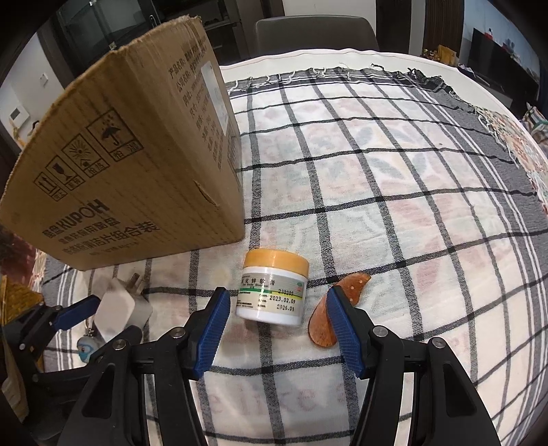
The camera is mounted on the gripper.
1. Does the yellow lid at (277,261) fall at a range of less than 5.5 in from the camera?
yep
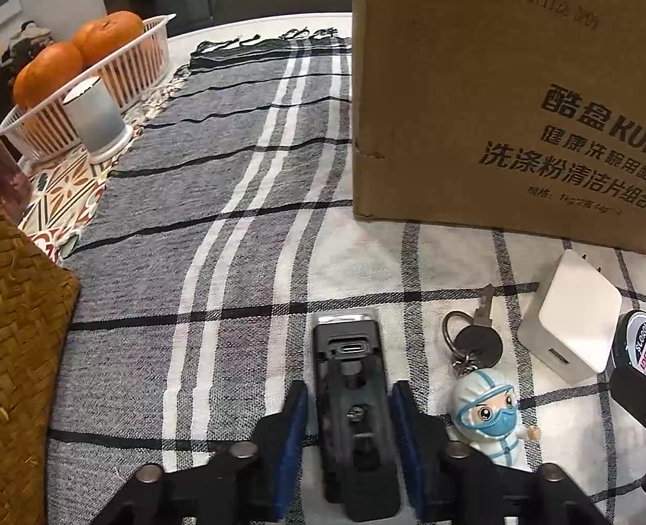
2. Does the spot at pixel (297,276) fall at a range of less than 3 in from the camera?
nope
